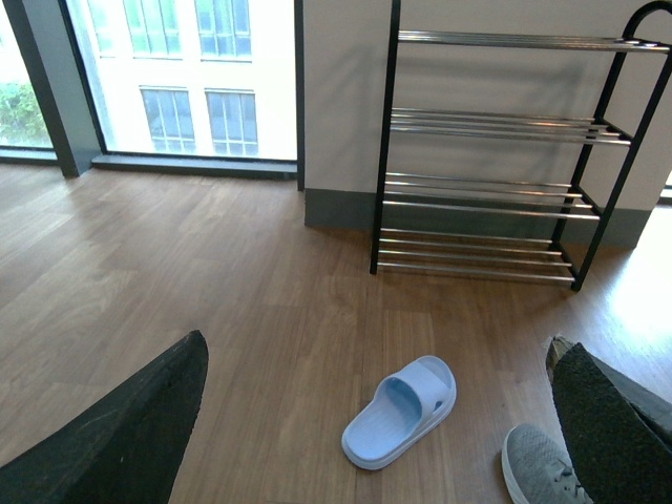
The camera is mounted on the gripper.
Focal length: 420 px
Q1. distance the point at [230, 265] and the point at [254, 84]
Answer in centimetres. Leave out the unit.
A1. 85.8

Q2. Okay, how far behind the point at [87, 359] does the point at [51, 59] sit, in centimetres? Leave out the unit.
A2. 60.4

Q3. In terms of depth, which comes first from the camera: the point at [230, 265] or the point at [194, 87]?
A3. point at [230, 265]

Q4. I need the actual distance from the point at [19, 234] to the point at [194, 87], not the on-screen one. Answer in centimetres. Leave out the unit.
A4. 81.2

